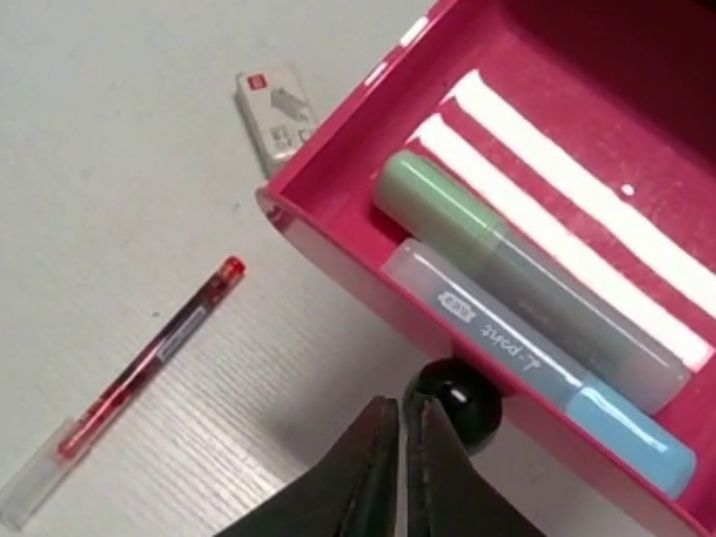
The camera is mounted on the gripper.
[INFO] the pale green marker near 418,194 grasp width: 20 millimetres
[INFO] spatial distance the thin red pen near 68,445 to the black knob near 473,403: 181 millimetres
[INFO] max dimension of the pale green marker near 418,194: 117 millimetres
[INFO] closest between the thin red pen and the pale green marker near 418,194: The pale green marker
